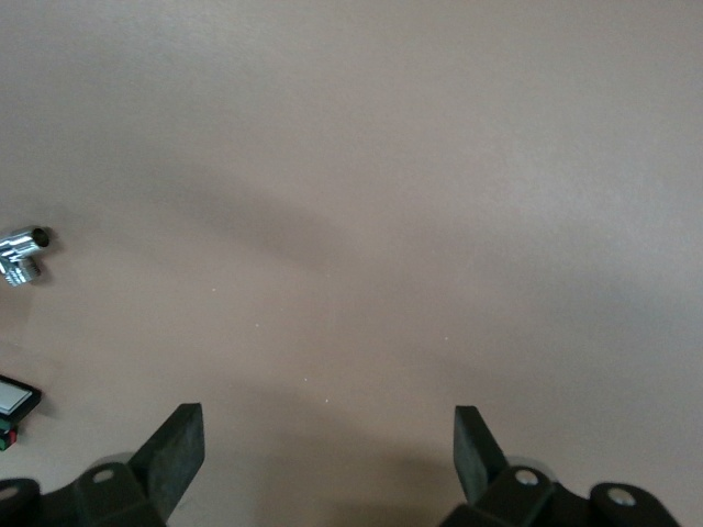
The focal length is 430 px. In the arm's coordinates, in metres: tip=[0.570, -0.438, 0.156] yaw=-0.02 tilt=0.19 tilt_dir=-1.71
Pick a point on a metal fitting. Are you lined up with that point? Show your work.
Metal fitting: at (25, 242)
Spot straight below the gripper: (345, 292)
Offset right in the picture ≈ -0.224 m
Offset up in the picture ≈ 0.046 m
Picture right, in the arm's axes = (cos(yaw), sin(yaw)) = (cos(-0.02), sin(-0.02)) = (1.000, -0.020)
Picture up, in the arm's axes = (-sin(yaw), cos(yaw)) = (0.020, 1.000)
Move = offset right × picture right + offset up × picture up = -0.224 × (1.000, -0.020) + 0.046 × (0.020, 1.000) = (-0.223, 0.050) m
Target = tip + move = (0.570, -0.438) + (-0.223, 0.050) = (0.347, -0.388) m
Distance to move = √((-0.223)² + 0.050²) = 0.229 m
Lined up (within 0.02 m)? 0.229 ≥ 0.02, so no
